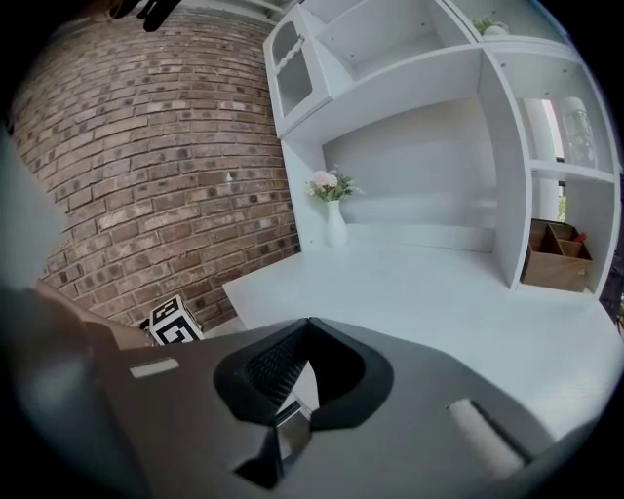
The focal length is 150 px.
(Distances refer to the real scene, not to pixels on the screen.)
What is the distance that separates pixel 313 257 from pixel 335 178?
0.313 meters

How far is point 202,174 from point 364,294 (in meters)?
0.684

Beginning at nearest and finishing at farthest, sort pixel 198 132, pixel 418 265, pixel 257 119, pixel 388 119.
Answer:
1. pixel 418 265
2. pixel 198 132
3. pixel 388 119
4. pixel 257 119

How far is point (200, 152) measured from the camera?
439 millimetres

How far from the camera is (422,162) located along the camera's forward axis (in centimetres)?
45.4

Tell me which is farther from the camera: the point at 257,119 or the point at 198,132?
the point at 257,119

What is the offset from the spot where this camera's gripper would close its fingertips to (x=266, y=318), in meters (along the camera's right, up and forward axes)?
(-0.084, -0.093, 0.170)

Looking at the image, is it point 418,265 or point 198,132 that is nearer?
point 418,265

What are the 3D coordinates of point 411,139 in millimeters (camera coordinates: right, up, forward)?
(408, 434, 448)

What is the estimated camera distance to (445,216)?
461mm

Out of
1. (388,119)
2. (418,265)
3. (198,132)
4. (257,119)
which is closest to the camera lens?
(418,265)

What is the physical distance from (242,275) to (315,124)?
2.277 feet

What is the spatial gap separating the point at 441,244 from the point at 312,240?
0.531m

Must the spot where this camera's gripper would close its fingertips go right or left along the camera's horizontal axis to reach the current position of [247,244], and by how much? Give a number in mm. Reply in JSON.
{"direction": "left", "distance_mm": 281}

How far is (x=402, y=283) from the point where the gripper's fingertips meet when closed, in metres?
0.297

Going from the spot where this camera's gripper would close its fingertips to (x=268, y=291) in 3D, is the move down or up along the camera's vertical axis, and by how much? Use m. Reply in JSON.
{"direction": "down", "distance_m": 0.069}

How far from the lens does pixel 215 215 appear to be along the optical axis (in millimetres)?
525

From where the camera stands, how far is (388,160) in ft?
1.799

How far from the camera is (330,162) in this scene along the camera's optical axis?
0.739 metres

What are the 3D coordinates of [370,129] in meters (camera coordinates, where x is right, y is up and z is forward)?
(0.273, 0.540, 0.540)

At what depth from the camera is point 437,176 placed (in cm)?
43.5

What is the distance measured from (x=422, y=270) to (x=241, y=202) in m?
0.699

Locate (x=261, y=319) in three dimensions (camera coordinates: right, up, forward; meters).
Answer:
(-0.101, -0.148, 0.274)

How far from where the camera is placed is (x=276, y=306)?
31.1 cm

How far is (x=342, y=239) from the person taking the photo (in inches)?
24.54

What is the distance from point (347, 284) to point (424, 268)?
0.218 metres

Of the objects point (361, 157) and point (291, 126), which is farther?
point (361, 157)
